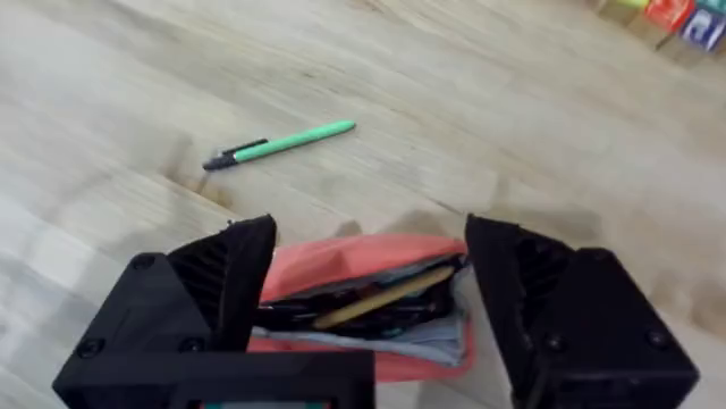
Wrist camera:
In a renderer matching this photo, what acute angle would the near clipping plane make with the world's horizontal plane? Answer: approximately 8°
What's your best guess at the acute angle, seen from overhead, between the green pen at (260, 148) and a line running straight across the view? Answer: approximately 15°
